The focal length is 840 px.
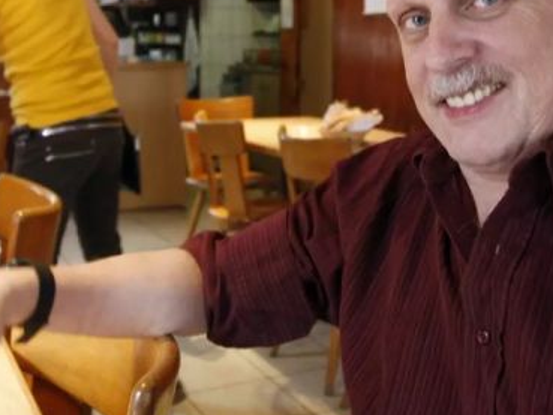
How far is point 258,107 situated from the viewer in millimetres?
7326

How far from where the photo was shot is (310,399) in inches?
113

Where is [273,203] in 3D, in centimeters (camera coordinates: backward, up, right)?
(-369, 2, -1)

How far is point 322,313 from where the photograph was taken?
1.17 m

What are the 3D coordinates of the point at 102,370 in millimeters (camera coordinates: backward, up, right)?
(-1109, -210, -225)

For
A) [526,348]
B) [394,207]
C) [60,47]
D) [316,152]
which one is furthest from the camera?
[316,152]

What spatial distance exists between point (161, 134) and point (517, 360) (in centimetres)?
496

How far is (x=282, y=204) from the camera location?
12.1 ft

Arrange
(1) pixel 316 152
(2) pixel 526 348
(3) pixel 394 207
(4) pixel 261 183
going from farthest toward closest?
(4) pixel 261 183 → (1) pixel 316 152 → (3) pixel 394 207 → (2) pixel 526 348

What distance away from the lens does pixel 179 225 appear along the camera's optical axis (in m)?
5.34

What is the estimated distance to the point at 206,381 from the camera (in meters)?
3.02

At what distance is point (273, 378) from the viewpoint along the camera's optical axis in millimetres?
3054

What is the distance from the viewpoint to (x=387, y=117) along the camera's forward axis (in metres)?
5.03

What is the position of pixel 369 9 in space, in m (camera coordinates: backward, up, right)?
(-5.07, 1.21, 0.57)

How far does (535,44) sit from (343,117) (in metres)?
2.77

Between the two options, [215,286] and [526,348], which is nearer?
[526,348]

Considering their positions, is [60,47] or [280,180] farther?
[280,180]

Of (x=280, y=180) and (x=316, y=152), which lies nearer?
(x=316, y=152)

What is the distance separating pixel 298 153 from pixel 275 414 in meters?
0.89

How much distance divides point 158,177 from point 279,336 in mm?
4666

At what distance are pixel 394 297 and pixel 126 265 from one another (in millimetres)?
357

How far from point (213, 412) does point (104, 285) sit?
179 centimetres

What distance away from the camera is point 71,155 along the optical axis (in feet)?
8.05
